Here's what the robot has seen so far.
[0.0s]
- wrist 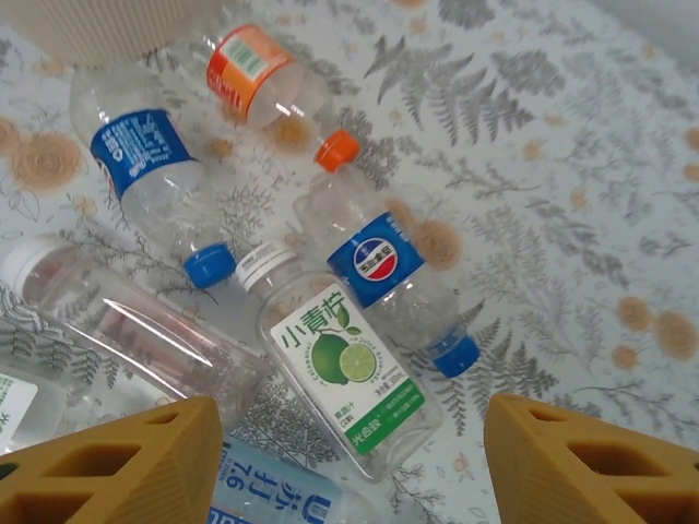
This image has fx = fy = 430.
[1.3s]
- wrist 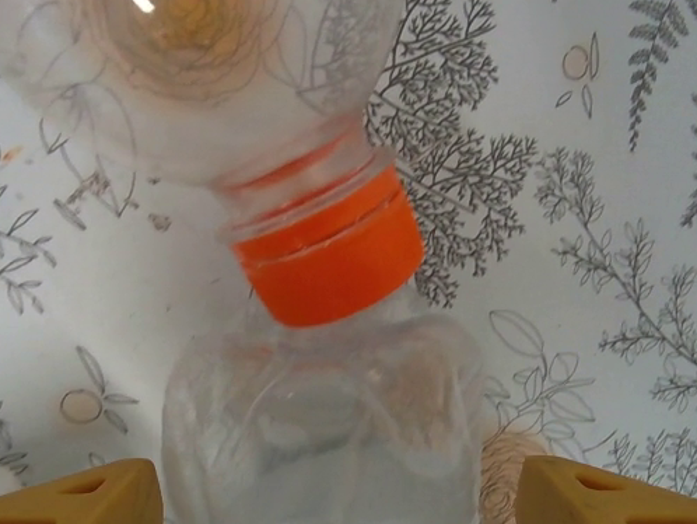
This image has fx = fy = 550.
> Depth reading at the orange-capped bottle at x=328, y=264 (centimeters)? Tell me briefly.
Approximately 8.3 cm.
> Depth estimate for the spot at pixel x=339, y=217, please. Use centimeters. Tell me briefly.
It's 8.1 cm away.
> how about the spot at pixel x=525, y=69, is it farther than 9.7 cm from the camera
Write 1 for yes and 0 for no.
1
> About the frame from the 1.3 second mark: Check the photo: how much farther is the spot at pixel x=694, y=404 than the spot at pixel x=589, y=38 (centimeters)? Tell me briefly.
Estimated 3.4 cm.
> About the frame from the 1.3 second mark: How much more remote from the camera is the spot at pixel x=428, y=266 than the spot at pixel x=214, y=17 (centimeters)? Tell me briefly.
By about 2.4 cm.
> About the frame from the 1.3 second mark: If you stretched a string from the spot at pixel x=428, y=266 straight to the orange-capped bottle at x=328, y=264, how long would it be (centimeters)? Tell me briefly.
5.7 cm
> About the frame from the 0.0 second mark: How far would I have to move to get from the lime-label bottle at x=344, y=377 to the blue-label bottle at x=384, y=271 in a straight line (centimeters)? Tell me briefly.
Just about 6.9 cm.
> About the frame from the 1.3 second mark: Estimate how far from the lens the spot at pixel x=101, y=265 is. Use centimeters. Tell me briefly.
Depth: 11.5 cm.
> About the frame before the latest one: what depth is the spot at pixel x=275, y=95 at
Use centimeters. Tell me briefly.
Roughly 29.0 cm.
